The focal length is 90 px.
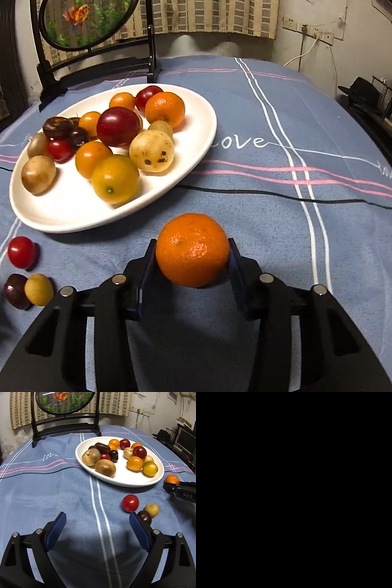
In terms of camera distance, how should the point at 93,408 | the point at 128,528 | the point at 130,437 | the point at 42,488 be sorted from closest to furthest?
the point at 128,528 < the point at 42,488 < the point at 130,437 < the point at 93,408

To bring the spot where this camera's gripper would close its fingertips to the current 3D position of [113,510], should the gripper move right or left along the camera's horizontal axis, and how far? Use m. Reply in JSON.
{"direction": "right", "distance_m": 0.028}

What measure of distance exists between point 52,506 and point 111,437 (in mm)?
312

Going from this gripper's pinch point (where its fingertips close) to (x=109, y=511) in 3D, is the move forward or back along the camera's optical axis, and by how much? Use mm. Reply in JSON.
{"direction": "forward", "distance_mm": 22}

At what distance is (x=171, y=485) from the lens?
0.173 metres

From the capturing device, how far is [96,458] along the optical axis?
0.636 feet

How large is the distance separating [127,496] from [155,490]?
0.094 meters

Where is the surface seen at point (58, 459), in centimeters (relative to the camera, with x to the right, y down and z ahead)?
(-10.7, -8.0, 22.3)

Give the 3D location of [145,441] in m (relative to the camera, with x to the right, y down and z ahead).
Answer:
(0.262, -0.265, 0.406)

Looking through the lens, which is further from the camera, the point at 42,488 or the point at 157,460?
the point at 157,460

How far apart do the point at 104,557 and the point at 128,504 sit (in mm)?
90

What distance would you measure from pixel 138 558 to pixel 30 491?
0.240m

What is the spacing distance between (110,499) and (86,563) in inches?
4.70

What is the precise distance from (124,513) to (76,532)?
86 millimetres

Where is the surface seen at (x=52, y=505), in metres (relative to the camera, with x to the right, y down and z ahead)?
(-0.083, 0.029, 0.152)

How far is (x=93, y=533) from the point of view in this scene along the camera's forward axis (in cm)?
12.8

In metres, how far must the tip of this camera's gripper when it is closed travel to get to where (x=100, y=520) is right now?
0.021

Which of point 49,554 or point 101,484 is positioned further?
point 101,484

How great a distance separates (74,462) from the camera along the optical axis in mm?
239

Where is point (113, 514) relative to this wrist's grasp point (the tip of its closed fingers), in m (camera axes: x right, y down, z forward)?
(0.027, 0.010, 0.019)

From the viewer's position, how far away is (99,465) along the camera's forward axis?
0.181 metres

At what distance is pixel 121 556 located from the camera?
105 millimetres

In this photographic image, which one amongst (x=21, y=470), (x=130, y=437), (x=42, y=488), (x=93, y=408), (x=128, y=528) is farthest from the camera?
(x=93, y=408)

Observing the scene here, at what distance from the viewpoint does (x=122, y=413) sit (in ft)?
2.460

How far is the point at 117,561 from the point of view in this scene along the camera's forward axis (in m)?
0.101

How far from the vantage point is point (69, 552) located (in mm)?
105
